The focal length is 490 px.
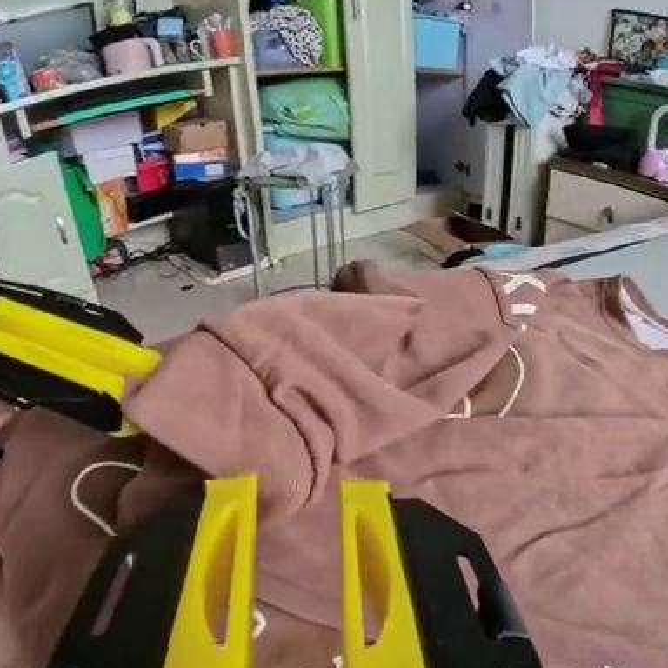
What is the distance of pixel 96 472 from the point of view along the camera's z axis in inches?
13.62

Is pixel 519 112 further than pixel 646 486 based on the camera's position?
Yes

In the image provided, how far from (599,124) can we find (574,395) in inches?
76.96

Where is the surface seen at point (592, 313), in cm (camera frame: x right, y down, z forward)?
(32.0, -4.1, 58.1)

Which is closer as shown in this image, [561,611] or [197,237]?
[561,611]

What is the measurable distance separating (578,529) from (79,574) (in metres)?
0.334

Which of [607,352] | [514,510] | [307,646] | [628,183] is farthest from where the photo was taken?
[628,183]

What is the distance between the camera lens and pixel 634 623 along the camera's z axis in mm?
214

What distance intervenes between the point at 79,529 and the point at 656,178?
83.57 inches

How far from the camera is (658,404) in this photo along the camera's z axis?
415mm

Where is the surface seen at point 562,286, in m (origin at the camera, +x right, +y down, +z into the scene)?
(0.298, -0.076, 0.625)

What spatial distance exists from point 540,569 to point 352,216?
2.544m

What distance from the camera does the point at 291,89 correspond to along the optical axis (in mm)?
2338

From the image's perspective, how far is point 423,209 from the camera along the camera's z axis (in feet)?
9.758

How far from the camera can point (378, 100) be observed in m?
2.482

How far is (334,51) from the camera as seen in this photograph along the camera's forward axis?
7.583 ft

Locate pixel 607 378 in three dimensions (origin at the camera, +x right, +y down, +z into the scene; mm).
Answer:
(274, 29, 454)

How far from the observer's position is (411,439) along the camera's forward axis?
0.352 m

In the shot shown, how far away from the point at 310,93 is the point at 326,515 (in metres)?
2.451

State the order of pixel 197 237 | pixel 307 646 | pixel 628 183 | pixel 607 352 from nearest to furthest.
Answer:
pixel 307 646 → pixel 607 352 → pixel 628 183 → pixel 197 237

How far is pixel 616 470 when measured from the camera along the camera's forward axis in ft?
1.089

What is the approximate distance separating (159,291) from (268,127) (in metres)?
0.938
